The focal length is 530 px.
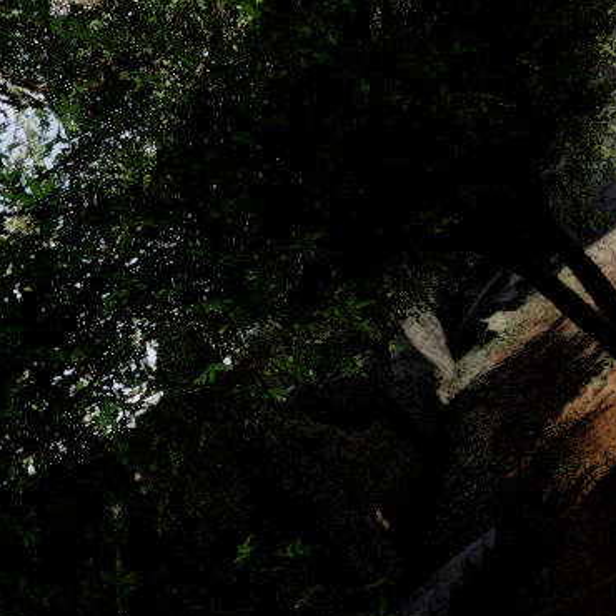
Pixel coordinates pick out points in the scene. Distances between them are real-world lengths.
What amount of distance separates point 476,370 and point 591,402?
7428 millimetres

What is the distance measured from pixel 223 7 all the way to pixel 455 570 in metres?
8.22

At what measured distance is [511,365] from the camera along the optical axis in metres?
15.6

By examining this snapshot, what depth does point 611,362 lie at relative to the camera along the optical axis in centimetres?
1099

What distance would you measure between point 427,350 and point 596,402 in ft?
32.2

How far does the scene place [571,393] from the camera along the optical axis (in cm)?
1143

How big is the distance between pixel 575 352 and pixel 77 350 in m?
13.7

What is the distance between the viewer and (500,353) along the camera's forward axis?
17.4 m

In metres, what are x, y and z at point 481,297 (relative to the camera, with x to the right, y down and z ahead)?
(7.75, -0.45, 23.39)

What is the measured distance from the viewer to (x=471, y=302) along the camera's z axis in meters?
24.7

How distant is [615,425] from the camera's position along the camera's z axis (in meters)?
9.30

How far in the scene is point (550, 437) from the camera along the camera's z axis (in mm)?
10264

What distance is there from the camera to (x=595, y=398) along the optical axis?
1052 centimetres

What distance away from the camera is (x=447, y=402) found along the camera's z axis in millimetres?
17590

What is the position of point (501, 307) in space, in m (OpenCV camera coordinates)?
(7.60, -0.01, 20.58)

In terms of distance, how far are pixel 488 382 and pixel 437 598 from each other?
9.54 meters

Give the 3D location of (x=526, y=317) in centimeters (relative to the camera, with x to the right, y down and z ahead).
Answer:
(762, 34, 1829)
